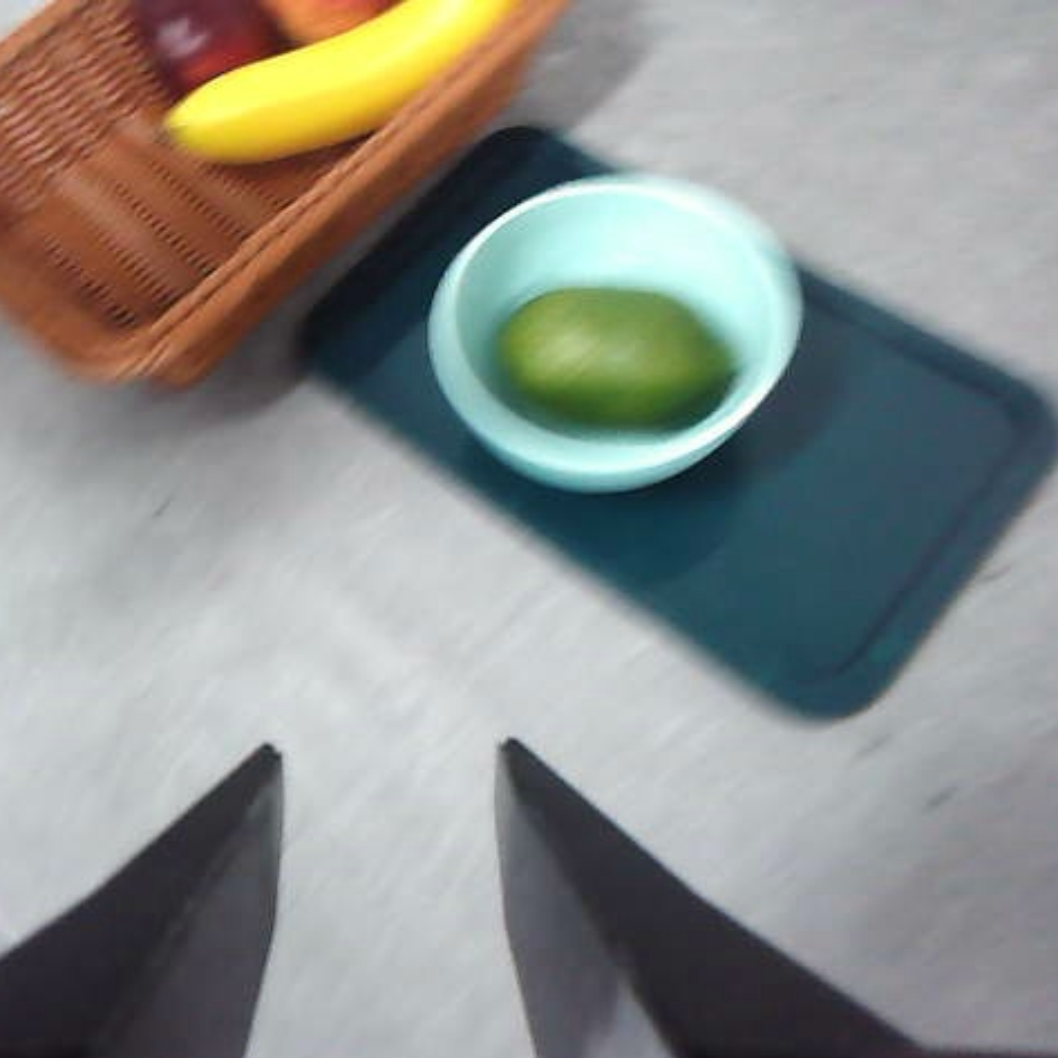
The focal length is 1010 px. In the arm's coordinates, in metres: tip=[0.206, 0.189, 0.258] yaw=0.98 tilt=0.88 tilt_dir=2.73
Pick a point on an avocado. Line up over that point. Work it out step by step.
Avocado: at (613, 356)
Going straight down, the gripper lands at: (528, 964)
Error right in the picture ≈ 0.044 m
Error up in the picture ≈ 0.189 m
Picture right, in the arm's axes = (cos(yaw), sin(yaw)) = (cos(0.98), sin(0.98)) = (0.557, 0.830)
Picture up, in the arm's axes = (-sin(yaw), cos(yaw)) = (-0.830, 0.557)
Move = error right × picture right + error up × picture up = 0.044 × (0.557, 0.830) + 0.189 × (-0.830, 0.557) = (-0.132, 0.142) m
New position = tip + move = (0.206, 0.189) + (-0.132, 0.142) = (0.074, 0.331) m
Length of the move = √((-0.132)² + 0.142²) = 0.194 m
Lined up already (within 0.02 m)? 0.194 ≥ 0.02, so no
